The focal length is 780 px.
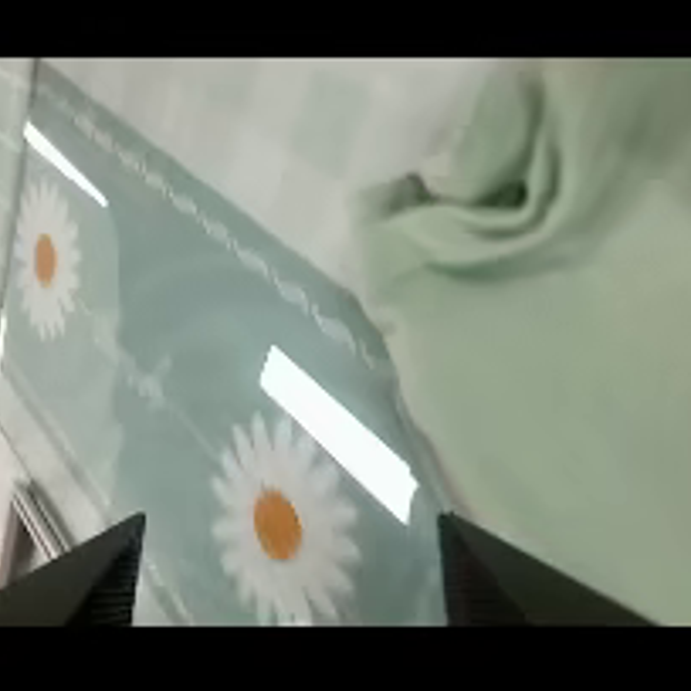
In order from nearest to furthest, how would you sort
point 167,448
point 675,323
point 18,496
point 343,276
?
point 675,323 < point 343,276 < point 167,448 < point 18,496

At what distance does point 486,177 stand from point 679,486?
0.122 metres

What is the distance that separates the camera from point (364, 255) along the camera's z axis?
33.5 cm

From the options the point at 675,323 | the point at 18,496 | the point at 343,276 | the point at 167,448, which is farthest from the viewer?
the point at 18,496

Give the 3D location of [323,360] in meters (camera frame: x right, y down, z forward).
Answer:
(-0.011, 0.007, 0.369)

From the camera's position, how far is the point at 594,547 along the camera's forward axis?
0.871 feet

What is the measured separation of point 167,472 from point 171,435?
0.088ft

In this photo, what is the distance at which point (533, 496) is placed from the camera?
0.280 m

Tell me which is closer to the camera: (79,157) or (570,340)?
(570,340)

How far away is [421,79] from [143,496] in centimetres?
34.2

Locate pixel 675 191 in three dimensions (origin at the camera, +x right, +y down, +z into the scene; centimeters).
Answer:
(9.5, -4.5, 23.7)

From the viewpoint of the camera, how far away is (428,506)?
32.9cm

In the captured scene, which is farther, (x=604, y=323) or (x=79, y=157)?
(x=79, y=157)

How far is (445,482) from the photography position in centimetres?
31.6

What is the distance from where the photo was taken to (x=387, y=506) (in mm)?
346

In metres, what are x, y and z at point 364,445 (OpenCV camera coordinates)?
(0.008, 0.046, 0.354)

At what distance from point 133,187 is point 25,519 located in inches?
14.45

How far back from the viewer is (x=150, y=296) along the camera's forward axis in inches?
19.23

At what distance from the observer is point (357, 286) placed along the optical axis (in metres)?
0.346

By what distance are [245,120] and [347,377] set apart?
0.470 feet

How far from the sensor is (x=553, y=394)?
271 mm

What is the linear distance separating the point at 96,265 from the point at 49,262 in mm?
88

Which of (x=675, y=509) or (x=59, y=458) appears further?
(x=59, y=458)
